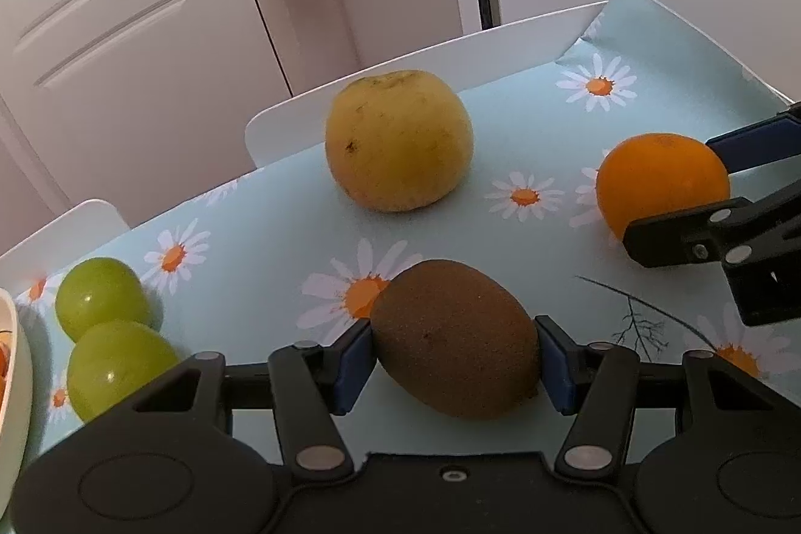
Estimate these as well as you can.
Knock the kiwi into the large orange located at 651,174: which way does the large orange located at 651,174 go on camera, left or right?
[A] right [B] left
A
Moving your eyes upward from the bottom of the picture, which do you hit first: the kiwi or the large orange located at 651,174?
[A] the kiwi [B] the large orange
A
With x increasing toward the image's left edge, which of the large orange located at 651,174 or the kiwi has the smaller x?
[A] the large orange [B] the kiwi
A
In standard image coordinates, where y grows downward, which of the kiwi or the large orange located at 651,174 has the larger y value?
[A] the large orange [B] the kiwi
B
